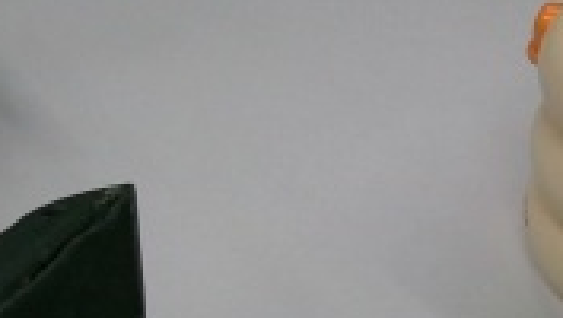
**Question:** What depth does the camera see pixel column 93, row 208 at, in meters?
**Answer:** 0.085

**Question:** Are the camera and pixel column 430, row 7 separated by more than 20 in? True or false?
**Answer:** False

